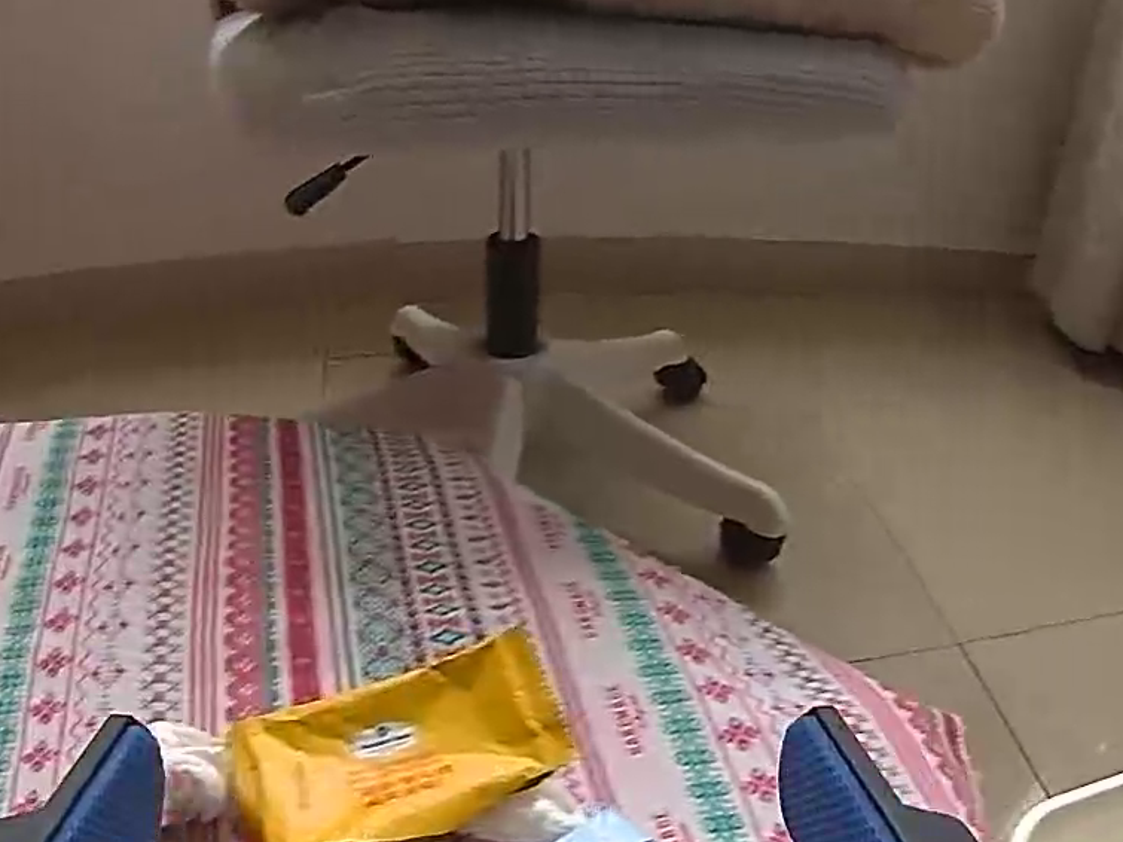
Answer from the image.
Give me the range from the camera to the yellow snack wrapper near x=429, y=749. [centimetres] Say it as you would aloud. Thirty-five centimetres.
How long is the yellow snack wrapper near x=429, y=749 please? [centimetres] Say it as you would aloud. Thirteen centimetres.
